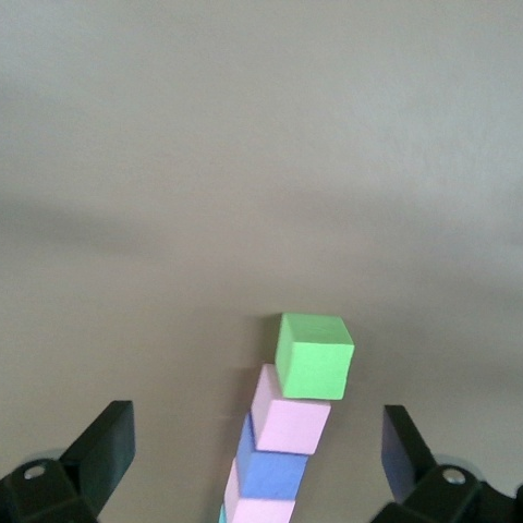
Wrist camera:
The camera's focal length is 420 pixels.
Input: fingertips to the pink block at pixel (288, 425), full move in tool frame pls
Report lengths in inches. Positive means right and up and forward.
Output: +0.5, -4.2, +8.7
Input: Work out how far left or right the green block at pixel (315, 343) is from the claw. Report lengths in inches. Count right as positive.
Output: +1.4
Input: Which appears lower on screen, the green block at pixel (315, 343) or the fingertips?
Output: The fingertips.
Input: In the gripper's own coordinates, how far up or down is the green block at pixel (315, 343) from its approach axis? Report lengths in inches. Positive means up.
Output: -0.9
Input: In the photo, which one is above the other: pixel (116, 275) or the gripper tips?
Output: Pixel (116, 275).
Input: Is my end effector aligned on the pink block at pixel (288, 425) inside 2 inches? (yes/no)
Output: No.
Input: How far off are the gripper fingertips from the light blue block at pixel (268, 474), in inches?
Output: 11.4
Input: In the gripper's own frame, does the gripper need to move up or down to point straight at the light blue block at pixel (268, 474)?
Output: down
